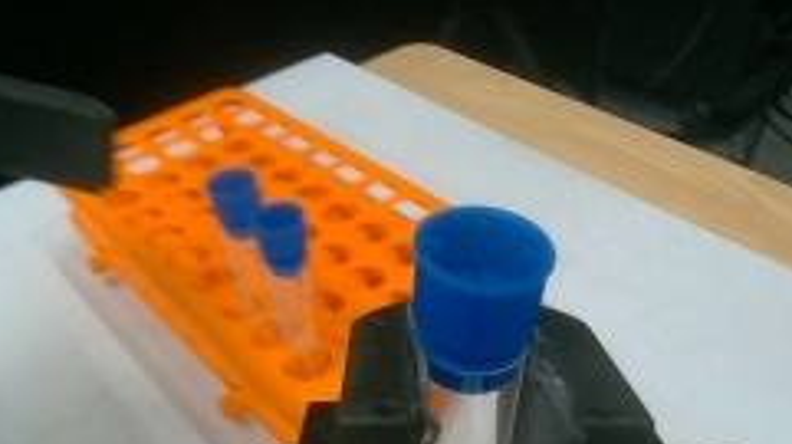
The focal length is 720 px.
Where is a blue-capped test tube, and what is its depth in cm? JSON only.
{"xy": [280, 222], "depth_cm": 21.3}
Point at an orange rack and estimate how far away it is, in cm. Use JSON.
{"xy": [149, 225], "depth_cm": 33.6}
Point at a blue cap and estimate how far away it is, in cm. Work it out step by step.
Pixel: (484, 251)
Endpoints: (477, 390), (486, 210)
Span in pixels = sqrt((486 - 477)^2 + (390 - 210)^2) = 180 px
True span ≈ 1.8 cm
Depth = focal length * true span / span in pixels = 720 * 1.8 / 180 = 7.2 cm
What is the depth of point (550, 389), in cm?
8.0
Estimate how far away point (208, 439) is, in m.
0.301
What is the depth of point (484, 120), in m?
0.516
